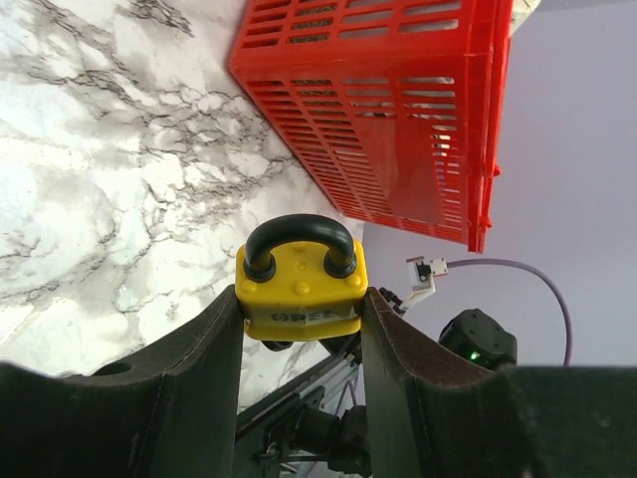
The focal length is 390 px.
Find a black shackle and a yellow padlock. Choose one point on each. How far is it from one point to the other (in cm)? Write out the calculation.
Black shackle: at (311, 228), depth ≈ 10.6 cm
Yellow padlock: at (302, 281), depth ≈ 12.6 cm
Difference in the image plane ≈ 1.7 cm
Depth difference = 12.6 − 10.6 = 2.0 cm
Distance = √(difference in the image plane² + depth difference²) = √(1.7² + 2.0²) = 2.6 cm
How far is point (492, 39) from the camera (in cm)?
23.3
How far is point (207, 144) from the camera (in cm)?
35.6
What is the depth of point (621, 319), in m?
0.681
